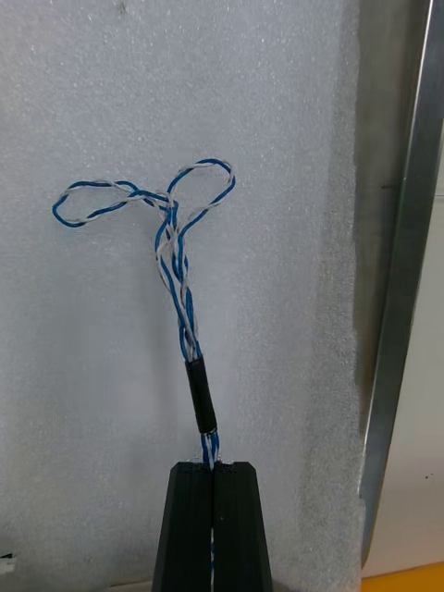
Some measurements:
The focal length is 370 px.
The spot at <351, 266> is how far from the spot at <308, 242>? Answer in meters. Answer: 0.021 m.
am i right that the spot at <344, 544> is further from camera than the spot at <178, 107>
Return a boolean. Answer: True
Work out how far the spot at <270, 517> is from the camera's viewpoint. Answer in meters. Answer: 0.166 m.
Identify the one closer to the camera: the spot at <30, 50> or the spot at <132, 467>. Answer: The spot at <30, 50>.
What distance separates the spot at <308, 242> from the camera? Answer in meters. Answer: 0.132 m.
